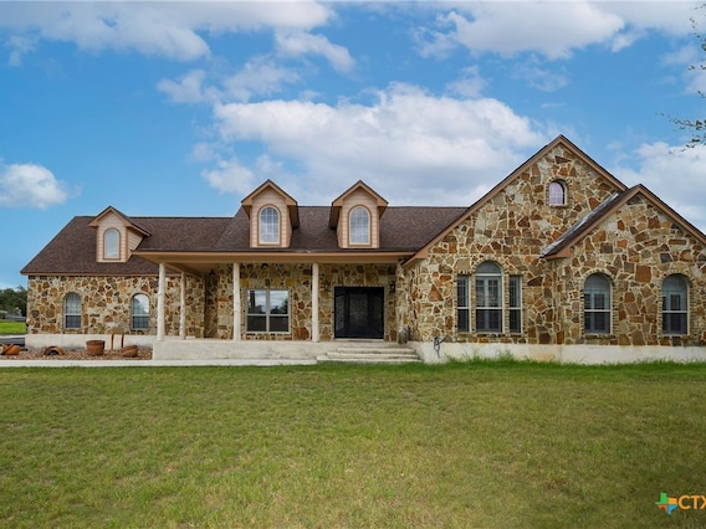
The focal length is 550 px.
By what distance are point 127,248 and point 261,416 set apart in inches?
632

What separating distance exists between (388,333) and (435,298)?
4.32 m

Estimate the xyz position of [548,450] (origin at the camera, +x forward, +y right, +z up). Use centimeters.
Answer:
(790, 284, -270)

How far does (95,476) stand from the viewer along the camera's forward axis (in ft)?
24.0

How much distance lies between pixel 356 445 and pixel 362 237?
38.6ft

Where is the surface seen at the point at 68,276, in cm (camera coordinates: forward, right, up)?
(2293, -1175, -49)

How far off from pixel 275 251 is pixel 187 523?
40.8 feet

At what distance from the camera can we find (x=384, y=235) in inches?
827

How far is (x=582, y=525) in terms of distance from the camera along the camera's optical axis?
19.1 feet

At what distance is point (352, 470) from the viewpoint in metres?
7.25

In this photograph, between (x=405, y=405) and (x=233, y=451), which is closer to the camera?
(x=233, y=451)

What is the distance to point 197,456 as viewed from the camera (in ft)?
25.9

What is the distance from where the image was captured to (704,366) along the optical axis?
15.0 m

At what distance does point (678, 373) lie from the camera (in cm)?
1383

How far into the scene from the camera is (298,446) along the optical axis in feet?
27.0

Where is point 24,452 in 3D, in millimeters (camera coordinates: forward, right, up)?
(8290, -4906, -2811)

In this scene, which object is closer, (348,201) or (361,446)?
(361,446)

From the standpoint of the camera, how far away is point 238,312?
18.6 m

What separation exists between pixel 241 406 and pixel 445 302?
24.5ft

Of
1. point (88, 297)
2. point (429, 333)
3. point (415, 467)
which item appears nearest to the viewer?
point (415, 467)

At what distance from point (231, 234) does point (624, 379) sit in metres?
14.2

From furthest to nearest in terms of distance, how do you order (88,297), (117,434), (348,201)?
(88,297)
(348,201)
(117,434)

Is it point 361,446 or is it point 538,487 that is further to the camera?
point 361,446
